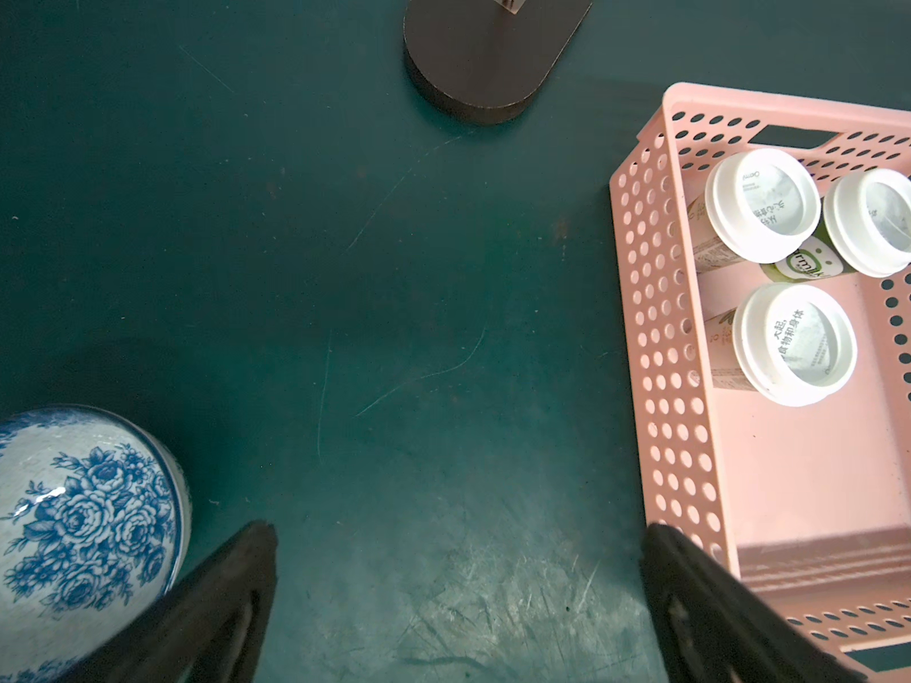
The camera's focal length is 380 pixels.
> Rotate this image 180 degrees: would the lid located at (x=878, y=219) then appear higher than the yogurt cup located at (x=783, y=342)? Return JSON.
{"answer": "no"}
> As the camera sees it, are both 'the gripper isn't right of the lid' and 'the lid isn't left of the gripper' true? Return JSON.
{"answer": "yes"}
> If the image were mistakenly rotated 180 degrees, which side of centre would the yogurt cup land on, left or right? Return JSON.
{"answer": "left"}
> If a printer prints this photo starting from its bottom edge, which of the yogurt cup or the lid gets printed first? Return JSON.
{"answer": "the yogurt cup"}
